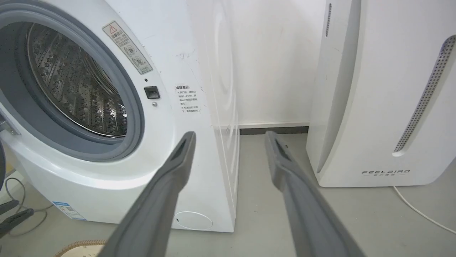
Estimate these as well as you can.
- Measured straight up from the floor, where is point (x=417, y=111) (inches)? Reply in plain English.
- Measured up from the floor, point (x=417, y=111) is at 12.8 in.
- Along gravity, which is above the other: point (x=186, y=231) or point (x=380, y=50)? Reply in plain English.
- The one that's higher is point (x=380, y=50).
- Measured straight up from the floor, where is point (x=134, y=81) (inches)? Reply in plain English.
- Point (x=134, y=81) is 19.9 in above the floor.
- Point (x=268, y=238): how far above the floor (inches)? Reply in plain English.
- Point (x=268, y=238) is 0.0 in above the floor.
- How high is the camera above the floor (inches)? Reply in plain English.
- The lens's height over the floor is 23.3 in.
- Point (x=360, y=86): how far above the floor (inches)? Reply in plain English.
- Point (x=360, y=86) is 15.9 in above the floor.
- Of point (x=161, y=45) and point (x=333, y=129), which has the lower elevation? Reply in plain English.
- The one that's lower is point (x=333, y=129).
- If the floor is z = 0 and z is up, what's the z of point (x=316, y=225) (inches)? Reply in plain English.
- Measured up from the floor, point (x=316, y=225) is at 20.8 in.
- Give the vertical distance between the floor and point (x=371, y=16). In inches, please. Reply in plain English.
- Relative to the floor, the height of point (x=371, y=16) is 21.4 in.
